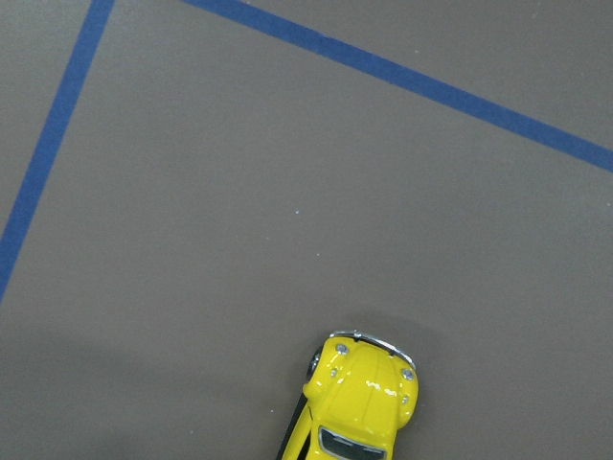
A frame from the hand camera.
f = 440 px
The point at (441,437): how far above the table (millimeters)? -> 0
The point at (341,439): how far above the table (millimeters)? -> 38
